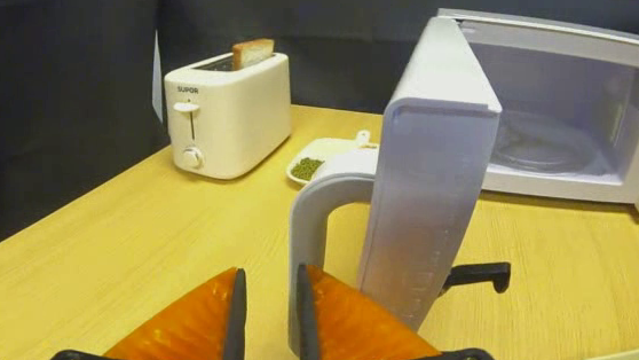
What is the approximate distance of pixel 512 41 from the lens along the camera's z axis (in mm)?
323

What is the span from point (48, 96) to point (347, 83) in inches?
24.78

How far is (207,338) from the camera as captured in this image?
0.318 feet

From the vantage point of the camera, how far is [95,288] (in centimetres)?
29.8

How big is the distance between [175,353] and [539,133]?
0.595m

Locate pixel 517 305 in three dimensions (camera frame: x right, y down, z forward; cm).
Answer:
(18.2, 13.8, 29.2)

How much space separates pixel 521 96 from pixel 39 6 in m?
0.898

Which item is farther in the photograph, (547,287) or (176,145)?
(176,145)

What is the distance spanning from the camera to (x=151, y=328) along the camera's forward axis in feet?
0.318

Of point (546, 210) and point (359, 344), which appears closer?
point (359, 344)

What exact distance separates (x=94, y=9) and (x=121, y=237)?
588 mm

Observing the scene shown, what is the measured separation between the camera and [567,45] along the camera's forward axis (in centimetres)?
30.2

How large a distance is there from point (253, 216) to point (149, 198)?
143mm

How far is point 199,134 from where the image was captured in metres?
0.459

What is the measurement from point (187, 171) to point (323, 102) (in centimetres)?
40.6

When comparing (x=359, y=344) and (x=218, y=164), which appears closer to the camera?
(x=359, y=344)

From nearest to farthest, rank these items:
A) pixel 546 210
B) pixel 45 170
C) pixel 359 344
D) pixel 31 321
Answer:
pixel 359 344
pixel 31 321
pixel 546 210
pixel 45 170

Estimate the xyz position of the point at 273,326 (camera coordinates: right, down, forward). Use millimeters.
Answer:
(-34, 140, 288)

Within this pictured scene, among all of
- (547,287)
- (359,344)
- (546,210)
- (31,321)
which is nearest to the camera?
(359,344)

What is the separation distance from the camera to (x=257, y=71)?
18.38 inches

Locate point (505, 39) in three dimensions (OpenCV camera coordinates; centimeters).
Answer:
(19.6, -15.3, 32.5)

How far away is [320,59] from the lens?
29.96 inches

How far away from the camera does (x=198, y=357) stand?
8.8cm
